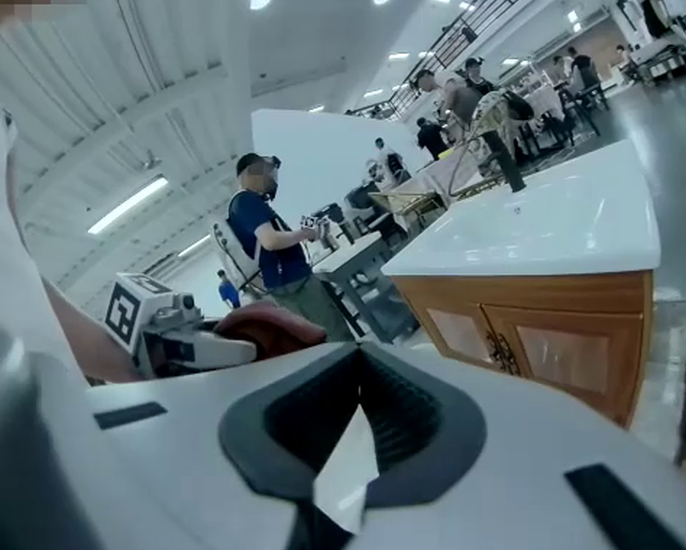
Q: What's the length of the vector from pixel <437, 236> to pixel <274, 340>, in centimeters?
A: 52.7
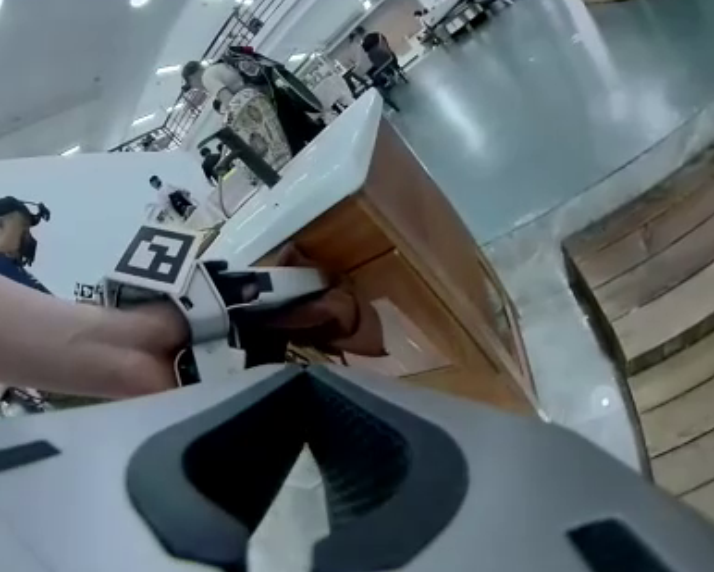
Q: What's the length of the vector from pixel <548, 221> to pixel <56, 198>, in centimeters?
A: 475.0
